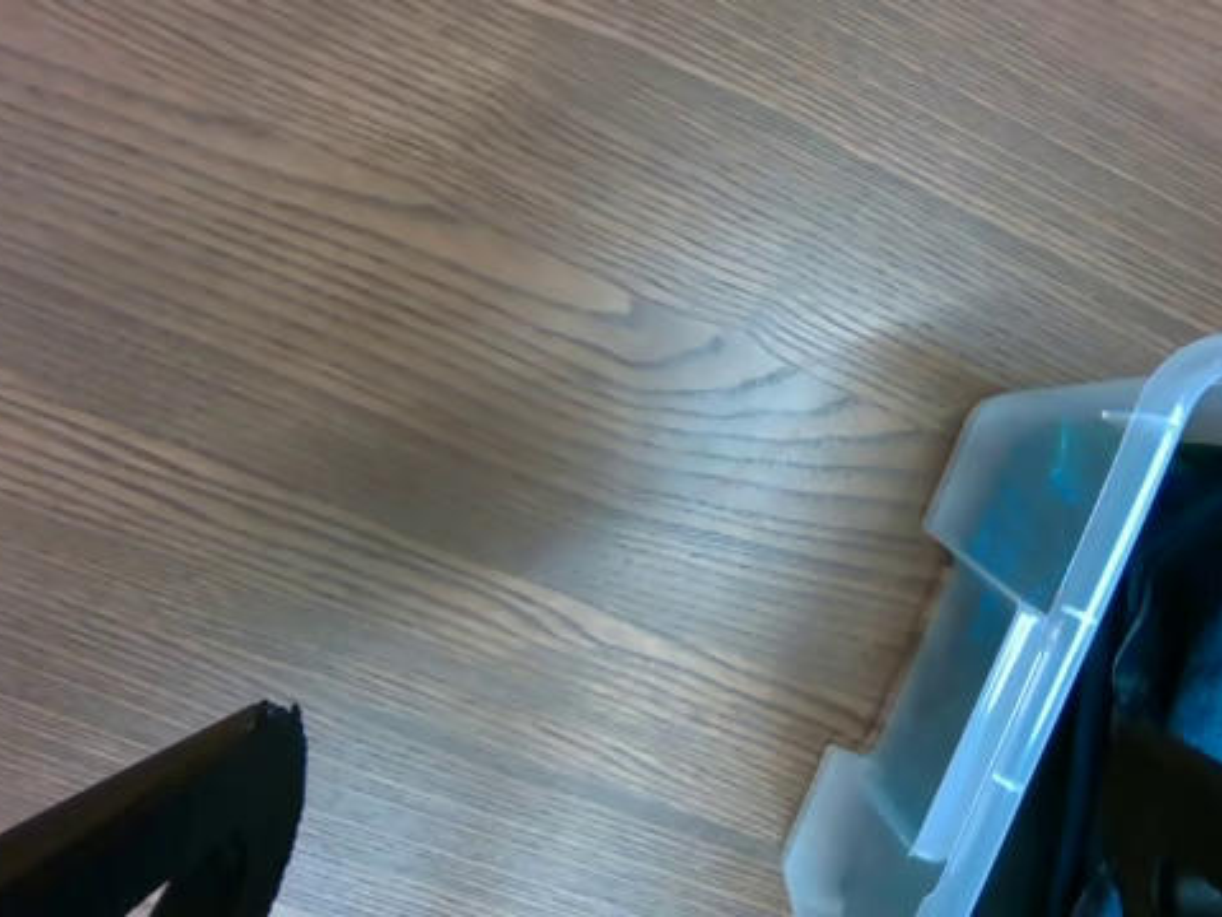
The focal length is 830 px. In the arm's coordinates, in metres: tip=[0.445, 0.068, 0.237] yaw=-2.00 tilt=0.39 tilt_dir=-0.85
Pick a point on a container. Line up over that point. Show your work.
Container: at (879, 831)
Spot straight below the gripper: (597, 486)
Offset right in the image ~ 0.104 m
Offset up in the image ~ -0.128 m
Image right, in the arm's axes = (cos(yaw), sin(yaw)) = (cos(-2.00), sin(-2.00)) = (-0.416, -0.909)
Image up, in the arm's axes = (-sin(yaw), cos(yaw)) = (0.909, -0.416)
Move = offset right * image right + offset up * image up = 0.104 * (-0.416, -0.909) + (-0.128) * (0.909, -0.416) = (-0.160, -0.041) m
Goal = tip + move = (0.445, 0.068) + (-0.160, -0.041) = (0.285, 0.027) m
Length of the move = sqrt((-0.160)**2 + (-0.041)**2) = 0.165 m
Lined up before moving (within 0.02 m)? 0.165 >= 0.02, so no
